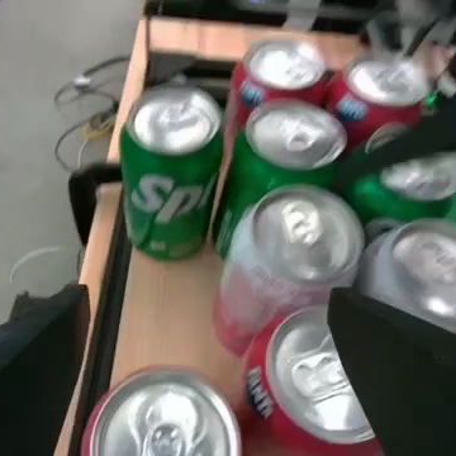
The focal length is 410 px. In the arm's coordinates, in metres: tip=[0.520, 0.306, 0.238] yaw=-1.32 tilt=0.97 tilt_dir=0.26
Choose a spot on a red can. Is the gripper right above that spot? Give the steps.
Red can: at (300, 397)
Going straight down, the gripper lands at: (201, 372)
Offset right in the image ~ 0.038 m
Offset up in the image ~ -0.008 m
Image right, in the arm's axes = (cos(yaw), sin(yaw)) = (cos(-1.32), sin(-1.32)) = (0.248, -0.969)
Image up, in the arm's axes = (-sin(yaw), cos(yaw)) = (0.969, 0.248)
Move = offset right * image right + offset up * image up = 0.038 * (0.248, -0.969) + (-0.008) * (0.969, 0.248) = (0.002, -0.039) m
Target = tip + move = (0.520, 0.306) + (0.002, -0.039) = (0.522, 0.267) m
Length of the move = sqrt(0.002**2 + (-0.039)**2) = 0.039 m
Lined up (within 0.02 m)? 0.039 >= 0.02, so no
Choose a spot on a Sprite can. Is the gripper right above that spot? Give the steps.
Sprite can: at (291, 139)
Going straight down, the gripper lands at: (201, 372)
Offset right in the image ~ 0.056 m
Offset up in the image ~ 0.128 m
Image right, in the arm's axes = (cos(yaw), sin(yaw)) = (cos(-1.32), sin(-1.32)) = (0.248, -0.969)
Image up, in the arm's axes = (-sin(yaw), cos(yaw)) = (0.969, 0.248)
Move = offset right * image right + offset up * image up = 0.056 * (0.248, -0.969) + 0.128 * (0.969, 0.248) = (0.138, -0.023) m
Target = tip + move = (0.520, 0.306) + (0.138, -0.023) = (0.658, 0.283) m
Length of the move = sqrt(0.138**2 + (-0.023)**2) = 0.140 m
Lined up (within 0.02 m)? 0.140 >= 0.02, so no
